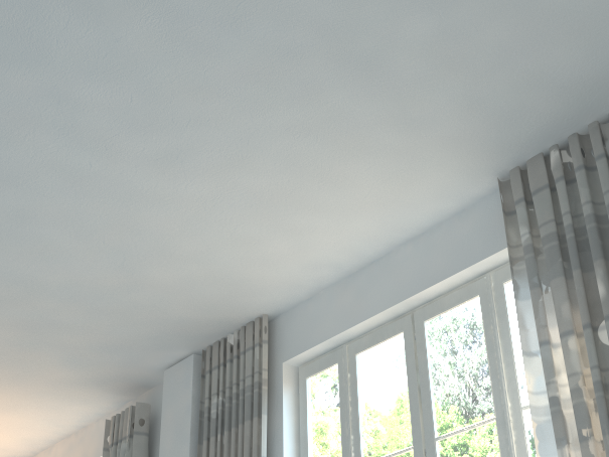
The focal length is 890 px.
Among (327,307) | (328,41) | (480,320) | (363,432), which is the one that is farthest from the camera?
(327,307)

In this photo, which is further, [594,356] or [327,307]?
[327,307]

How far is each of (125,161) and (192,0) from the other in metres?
1.06

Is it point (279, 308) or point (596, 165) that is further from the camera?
point (279, 308)

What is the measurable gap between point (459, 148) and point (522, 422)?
4.00 feet

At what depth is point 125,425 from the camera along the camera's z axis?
621 centimetres

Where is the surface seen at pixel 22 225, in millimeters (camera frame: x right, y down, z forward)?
(-1366, -12, 4410)

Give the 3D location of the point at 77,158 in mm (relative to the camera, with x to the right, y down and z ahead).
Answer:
(-982, -303, 3914)

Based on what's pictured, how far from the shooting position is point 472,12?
10.4 feet

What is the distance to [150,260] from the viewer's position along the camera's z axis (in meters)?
4.75

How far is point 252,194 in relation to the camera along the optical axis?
4.20 metres

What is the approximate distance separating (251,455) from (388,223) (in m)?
1.61

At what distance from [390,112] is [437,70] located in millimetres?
308

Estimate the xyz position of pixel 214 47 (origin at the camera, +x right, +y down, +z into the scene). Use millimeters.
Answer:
(-329, -666, 3307)

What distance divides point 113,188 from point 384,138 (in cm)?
127

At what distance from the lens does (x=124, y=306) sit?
5.24 m

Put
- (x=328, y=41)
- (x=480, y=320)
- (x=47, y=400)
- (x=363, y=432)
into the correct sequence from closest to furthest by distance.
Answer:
(x=328, y=41)
(x=480, y=320)
(x=363, y=432)
(x=47, y=400)

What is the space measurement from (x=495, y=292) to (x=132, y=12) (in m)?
2.10

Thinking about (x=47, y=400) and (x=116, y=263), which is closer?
(x=116, y=263)

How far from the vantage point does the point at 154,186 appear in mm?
4127

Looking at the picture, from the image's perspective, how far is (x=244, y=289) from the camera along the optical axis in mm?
5082

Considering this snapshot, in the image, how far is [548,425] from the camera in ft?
11.6

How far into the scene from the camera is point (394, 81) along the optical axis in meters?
3.49
